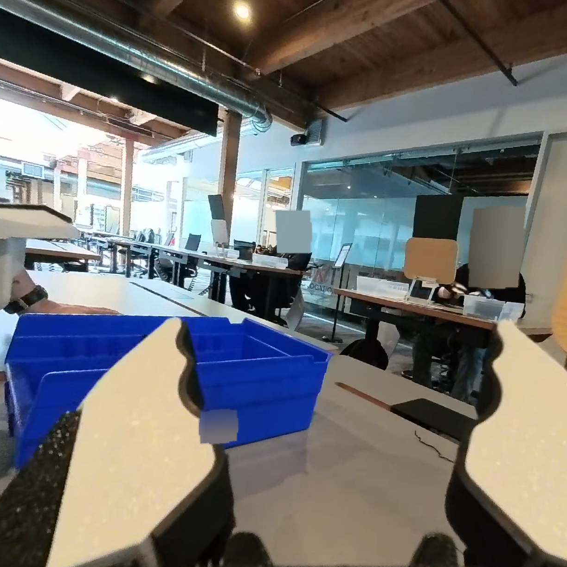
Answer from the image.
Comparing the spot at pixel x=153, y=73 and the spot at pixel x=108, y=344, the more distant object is the spot at pixel x=153, y=73.
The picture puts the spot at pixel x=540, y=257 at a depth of 338.2cm.
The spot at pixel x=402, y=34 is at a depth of 438.3cm.
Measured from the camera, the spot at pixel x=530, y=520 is 5.2cm away.
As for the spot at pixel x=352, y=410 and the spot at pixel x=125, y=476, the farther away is the spot at pixel x=352, y=410.
